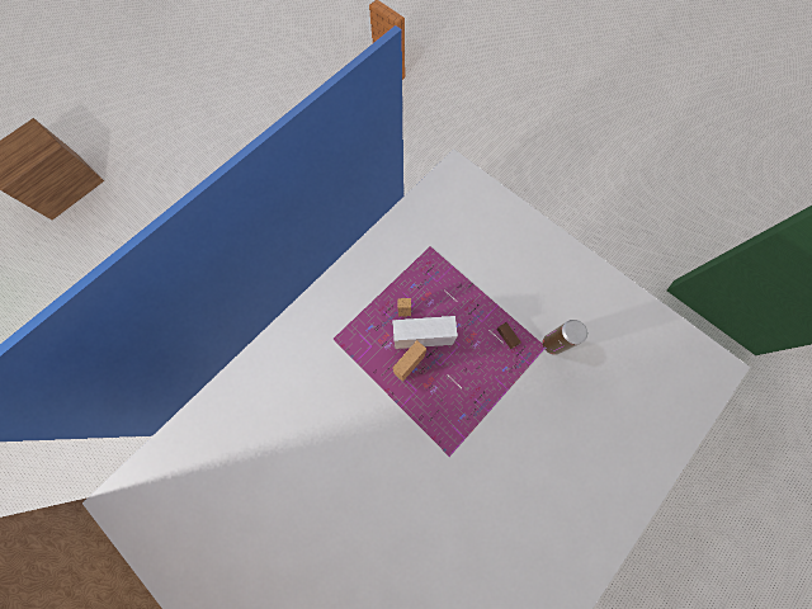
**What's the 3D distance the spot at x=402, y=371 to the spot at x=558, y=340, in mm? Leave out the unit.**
343

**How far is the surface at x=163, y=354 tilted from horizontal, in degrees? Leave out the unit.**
90

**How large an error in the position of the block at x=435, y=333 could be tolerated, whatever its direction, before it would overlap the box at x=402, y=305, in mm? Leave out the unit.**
33

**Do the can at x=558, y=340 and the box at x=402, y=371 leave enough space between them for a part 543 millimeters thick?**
No

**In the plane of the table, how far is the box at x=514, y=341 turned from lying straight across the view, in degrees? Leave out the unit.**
58

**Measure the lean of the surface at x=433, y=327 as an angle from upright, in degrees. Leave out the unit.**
90

